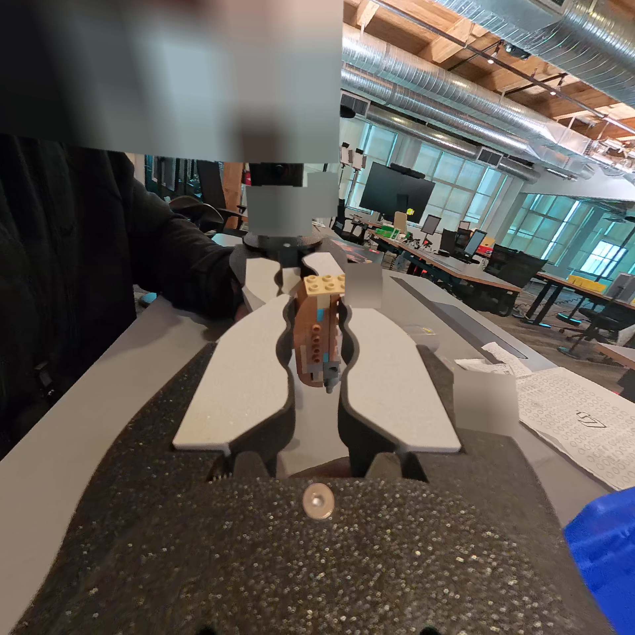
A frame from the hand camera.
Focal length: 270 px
So which is further, point x=63, y=334 or point x=559, y=481? Reply in plain English.
=> Between point x=63, y=334 and point x=559, y=481, the one lying at greater depth is point x=559, y=481.
So which is further, point x=28, y=425 or point x=364, y=59? Reply in plain English.
=> Between point x=28, y=425 and point x=364, y=59, the one lying at greater depth is point x=364, y=59.
So which is further, point x=42, y=386 or point x=354, y=364? Reply in plain English.
=> Between point x=42, y=386 and point x=354, y=364, the one lying at greater depth is point x=42, y=386.
